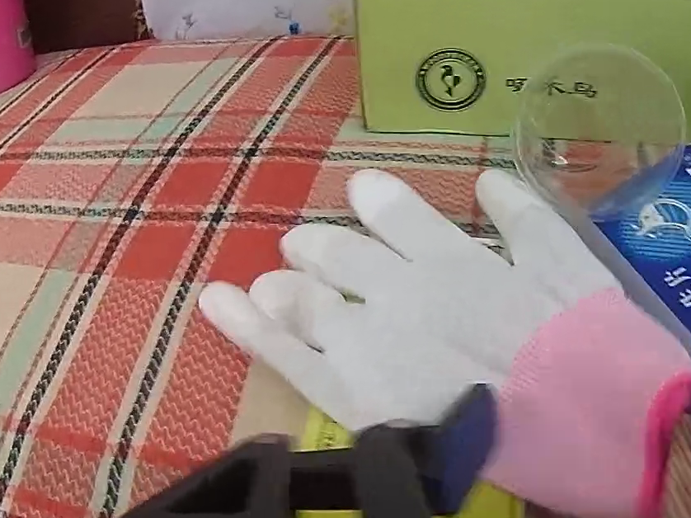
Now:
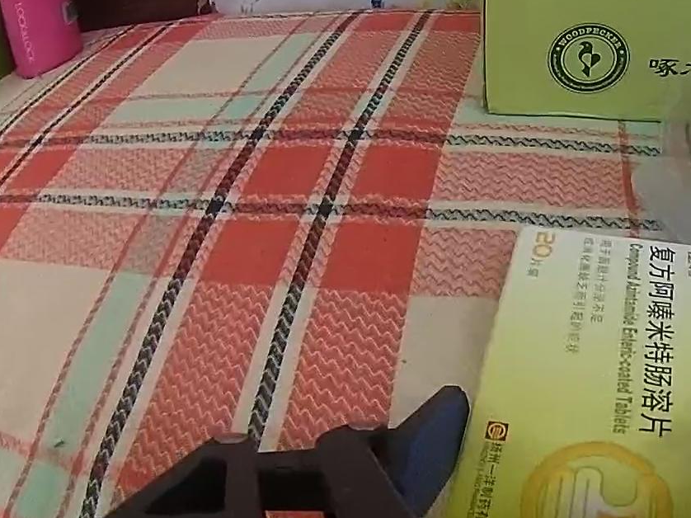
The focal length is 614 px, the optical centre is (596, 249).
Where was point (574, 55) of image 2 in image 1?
[437, 78]
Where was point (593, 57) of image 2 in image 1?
[454, 79]
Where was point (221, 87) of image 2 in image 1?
[147, 110]
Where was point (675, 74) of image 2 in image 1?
[531, 92]
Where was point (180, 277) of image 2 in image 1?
[98, 273]
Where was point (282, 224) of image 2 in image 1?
[182, 229]
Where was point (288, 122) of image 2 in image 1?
[198, 141]
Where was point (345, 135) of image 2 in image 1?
[243, 153]
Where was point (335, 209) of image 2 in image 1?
[225, 217]
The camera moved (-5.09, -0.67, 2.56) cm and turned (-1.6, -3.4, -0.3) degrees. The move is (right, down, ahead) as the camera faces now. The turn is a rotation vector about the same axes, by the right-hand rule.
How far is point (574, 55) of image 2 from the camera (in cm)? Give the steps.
In image 1: (437, 78)
Lens distortion: too large to triangulate
Depth by eye: about 26.3 cm
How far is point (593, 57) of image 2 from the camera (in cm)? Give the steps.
In image 1: (454, 79)
Lens distortion: too large to triangulate
Depth by eye: about 26.4 cm
